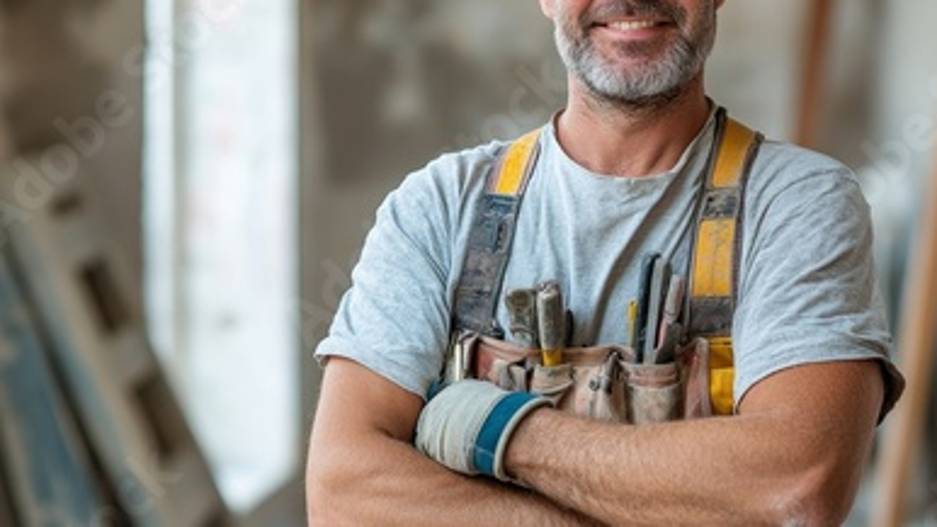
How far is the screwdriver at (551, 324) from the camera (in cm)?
156.6
